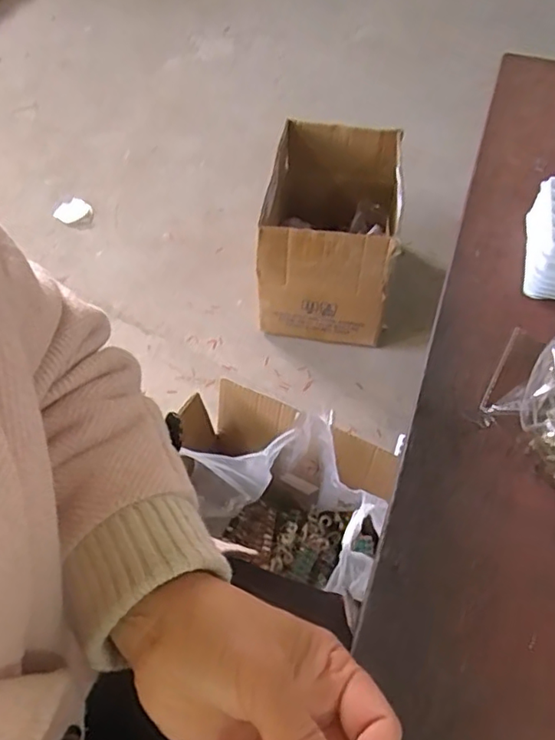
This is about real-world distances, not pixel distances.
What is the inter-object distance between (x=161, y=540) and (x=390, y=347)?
43.15 inches

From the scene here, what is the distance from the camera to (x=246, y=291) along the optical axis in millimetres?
1370

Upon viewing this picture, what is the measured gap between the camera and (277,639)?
24.6cm

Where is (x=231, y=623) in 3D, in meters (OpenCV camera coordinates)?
(-0.020, 0.110, 0.250)

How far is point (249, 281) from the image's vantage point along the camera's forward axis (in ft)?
4.521

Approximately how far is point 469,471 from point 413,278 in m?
1.152

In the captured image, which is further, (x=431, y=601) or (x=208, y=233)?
(x=208, y=233)

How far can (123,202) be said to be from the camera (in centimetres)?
167.0

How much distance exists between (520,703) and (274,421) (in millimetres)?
621

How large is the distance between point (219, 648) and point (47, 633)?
0.309ft

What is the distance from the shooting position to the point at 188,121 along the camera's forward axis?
1842mm

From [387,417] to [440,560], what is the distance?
0.890 meters

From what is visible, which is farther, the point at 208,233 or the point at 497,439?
the point at 208,233

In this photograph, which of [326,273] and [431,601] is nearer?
[431,601]

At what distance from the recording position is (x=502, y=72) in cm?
59.6

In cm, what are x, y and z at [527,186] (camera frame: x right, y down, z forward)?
(22.4, -16.4, 50.2)

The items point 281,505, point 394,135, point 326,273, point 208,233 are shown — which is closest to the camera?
point 281,505

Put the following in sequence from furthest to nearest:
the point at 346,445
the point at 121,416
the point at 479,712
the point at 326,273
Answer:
the point at 326,273 → the point at 346,445 → the point at 121,416 → the point at 479,712

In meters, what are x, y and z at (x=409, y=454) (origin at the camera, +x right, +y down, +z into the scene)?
(0.083, 0.053, 0.357)

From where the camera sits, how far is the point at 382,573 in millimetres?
316

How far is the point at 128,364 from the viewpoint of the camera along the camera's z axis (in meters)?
0.374

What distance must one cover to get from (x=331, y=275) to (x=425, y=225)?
556 mm

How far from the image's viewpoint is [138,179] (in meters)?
1.715
